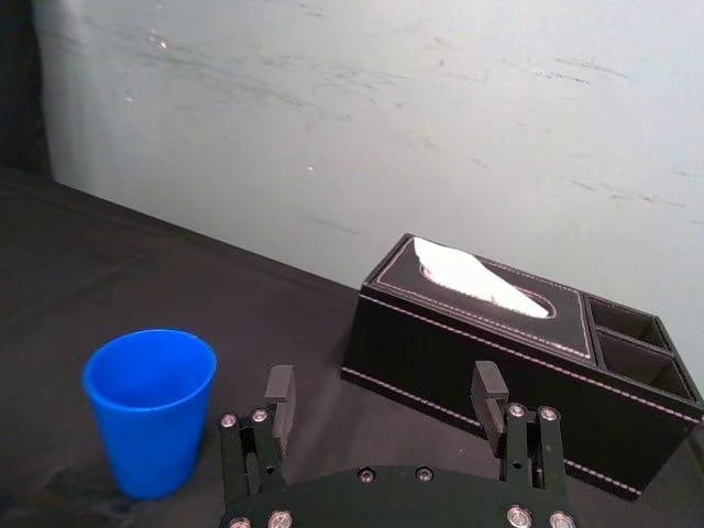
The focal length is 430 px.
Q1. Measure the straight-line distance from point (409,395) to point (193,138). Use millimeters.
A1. approx. 678 millimeters

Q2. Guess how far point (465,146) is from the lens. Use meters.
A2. approx. 0.645 meters

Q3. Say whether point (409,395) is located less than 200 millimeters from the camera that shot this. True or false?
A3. false

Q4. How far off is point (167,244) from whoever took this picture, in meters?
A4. approx. 0.508 meters

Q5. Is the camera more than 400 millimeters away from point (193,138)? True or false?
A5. true

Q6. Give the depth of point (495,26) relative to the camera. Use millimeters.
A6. approx. 574 millimeters

